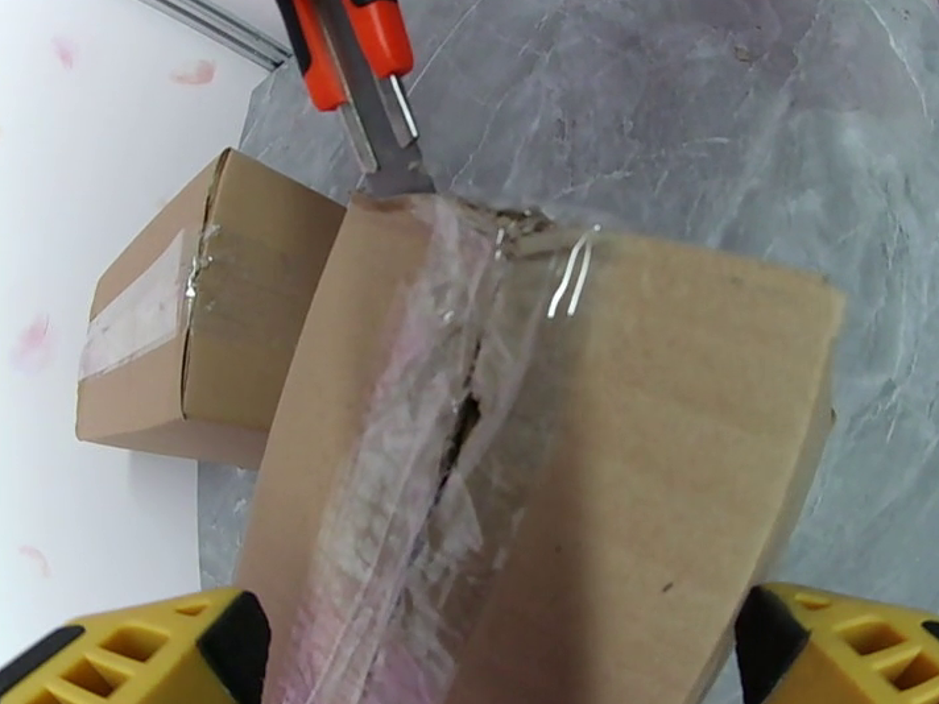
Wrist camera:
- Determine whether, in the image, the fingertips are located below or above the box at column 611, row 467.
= Below.
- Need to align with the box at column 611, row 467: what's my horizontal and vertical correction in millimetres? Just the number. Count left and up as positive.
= -18, 16
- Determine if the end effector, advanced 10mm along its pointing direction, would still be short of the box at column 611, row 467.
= Yes.
